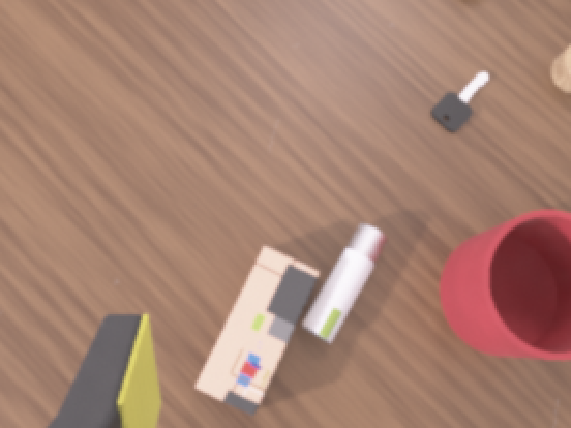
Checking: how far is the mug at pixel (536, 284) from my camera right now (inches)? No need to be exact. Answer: The camera is 16in from the mug at pixel (536, 284).
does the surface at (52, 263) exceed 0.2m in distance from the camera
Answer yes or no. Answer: yes
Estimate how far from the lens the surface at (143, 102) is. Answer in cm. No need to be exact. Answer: I'd say 42cm.
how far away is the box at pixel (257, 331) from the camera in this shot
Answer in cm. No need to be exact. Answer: Close to 38cm.
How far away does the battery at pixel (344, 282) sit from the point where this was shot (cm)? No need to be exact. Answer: The battery at pixel (344, 282) sits about 40cm away.
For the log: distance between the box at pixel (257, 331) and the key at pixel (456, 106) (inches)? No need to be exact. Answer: I'd say 7in.
